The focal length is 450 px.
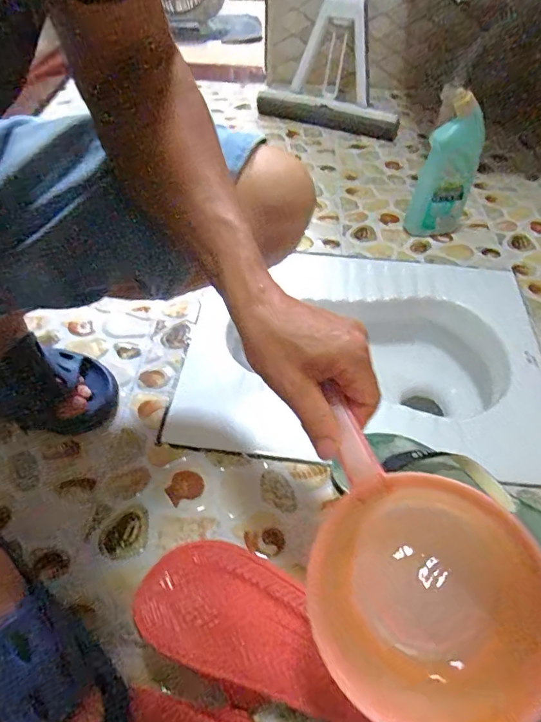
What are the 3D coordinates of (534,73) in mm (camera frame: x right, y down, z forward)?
(625, -680, 1061)

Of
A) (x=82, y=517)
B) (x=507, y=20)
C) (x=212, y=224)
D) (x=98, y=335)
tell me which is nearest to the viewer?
(x=212, y=224)

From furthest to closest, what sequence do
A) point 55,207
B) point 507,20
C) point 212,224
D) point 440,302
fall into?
point 507,20, point 440,302, point 55,207, point 212,224

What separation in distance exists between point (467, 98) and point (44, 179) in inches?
25.81

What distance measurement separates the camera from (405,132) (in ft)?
3.964

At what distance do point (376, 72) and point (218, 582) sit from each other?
1.502 metres

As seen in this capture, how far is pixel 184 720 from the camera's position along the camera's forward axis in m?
0.368

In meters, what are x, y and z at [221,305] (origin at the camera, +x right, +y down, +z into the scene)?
(-0.079, -0.089, 0.718)

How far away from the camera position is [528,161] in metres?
1.114

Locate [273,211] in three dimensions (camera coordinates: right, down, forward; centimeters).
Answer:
(0.3, -16.3, 48.8)

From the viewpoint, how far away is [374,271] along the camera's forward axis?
0.805m

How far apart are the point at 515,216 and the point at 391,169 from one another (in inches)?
11.59

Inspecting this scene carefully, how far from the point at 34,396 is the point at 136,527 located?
0.679 ft

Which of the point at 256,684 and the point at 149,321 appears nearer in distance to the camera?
the point at 256,684

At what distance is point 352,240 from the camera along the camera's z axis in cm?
85.7

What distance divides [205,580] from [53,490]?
9.22 inches

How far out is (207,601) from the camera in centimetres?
37.8

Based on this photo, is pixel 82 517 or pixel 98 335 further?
pixel 98 335

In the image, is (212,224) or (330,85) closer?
(212,224)

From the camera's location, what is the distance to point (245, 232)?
0.333m

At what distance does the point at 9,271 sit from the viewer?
392 millimetres

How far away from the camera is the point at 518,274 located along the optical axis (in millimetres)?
788

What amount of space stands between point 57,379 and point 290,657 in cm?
40.6
